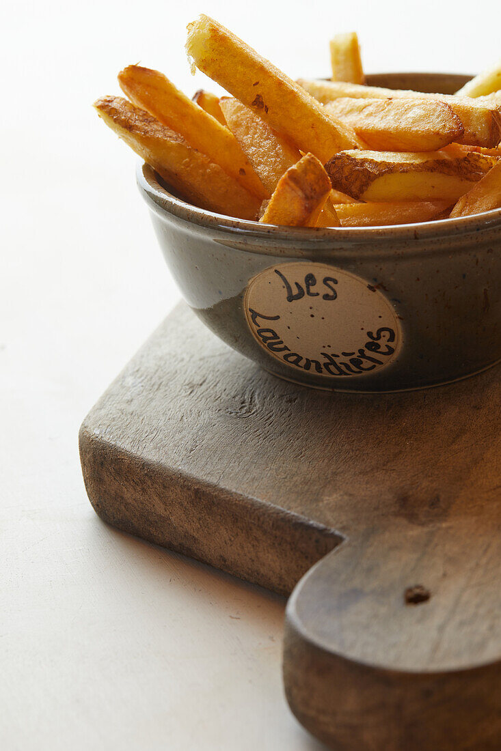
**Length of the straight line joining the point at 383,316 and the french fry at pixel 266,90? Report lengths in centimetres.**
My estimate is 7.7 centimetres.

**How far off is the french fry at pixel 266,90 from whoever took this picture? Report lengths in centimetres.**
Estimated at 37.7 centimetres.

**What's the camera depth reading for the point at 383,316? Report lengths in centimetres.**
Depth: 38.2 centimetres.

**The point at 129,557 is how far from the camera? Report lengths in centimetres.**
Estimated at 40.9 centimetres.

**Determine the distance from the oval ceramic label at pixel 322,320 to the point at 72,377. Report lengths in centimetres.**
15.7 centimetres or so.

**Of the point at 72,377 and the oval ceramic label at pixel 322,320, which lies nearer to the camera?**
I'd say the oval ceramic label at pixel 322,320.

